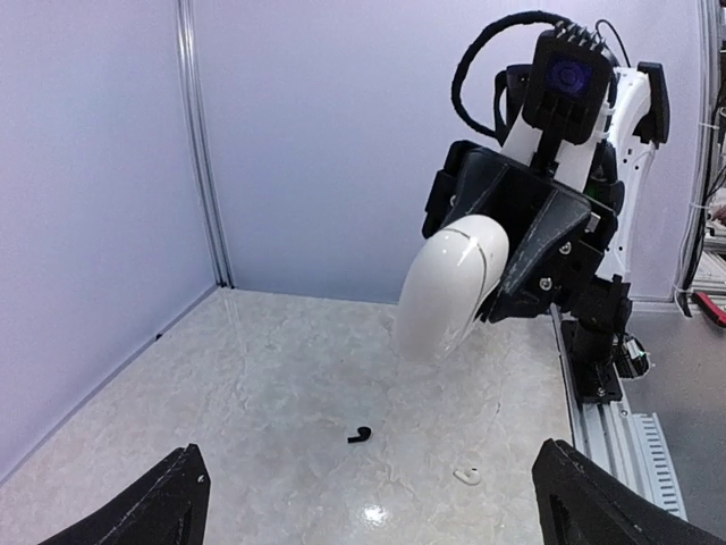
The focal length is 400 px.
Input: Point to a black earbud. (Use missing if it's out of view.)
Output: [361, 435]
Input: Which object lies further away from the lens, pixel [297, 157] or pixel [126, 191]?
Output: pixel [297, 157]
Input: Give a pixel on the white earbud, and its distance along the optical axis in inches. (Use missing if it's out of view.)
Output: [465, 477], 15 in
